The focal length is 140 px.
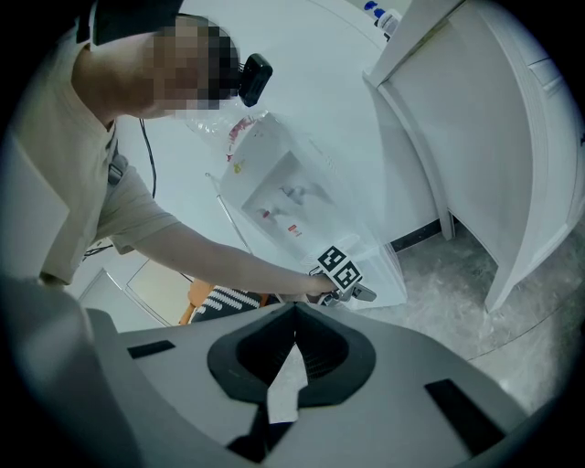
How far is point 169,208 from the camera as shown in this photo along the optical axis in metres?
1.07

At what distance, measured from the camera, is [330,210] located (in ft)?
1.23

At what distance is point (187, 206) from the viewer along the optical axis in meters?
0.96

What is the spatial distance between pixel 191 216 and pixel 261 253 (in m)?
0.71

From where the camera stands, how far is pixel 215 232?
41.73 inches

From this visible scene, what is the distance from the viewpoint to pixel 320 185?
0.32 meters

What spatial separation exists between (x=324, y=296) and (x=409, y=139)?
2.145ft

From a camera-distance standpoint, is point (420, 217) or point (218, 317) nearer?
point (420, 217)

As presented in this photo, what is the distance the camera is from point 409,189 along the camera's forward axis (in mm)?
497

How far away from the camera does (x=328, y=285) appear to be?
327 mm

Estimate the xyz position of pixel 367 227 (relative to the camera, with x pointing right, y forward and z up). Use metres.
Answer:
(0.199, 0.350, 0.023)

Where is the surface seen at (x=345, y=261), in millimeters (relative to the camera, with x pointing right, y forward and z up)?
(107, 277, -55)

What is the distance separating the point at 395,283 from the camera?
464 mm

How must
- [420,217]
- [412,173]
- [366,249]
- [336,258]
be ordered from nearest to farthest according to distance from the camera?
1. [336,258]
2. [366,249]
3. [412,173]
4. [420,217]

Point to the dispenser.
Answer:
(284, 196)

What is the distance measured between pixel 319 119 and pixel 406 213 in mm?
580

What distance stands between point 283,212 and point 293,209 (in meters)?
0.04

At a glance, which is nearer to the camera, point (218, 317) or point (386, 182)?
point (386, 182)
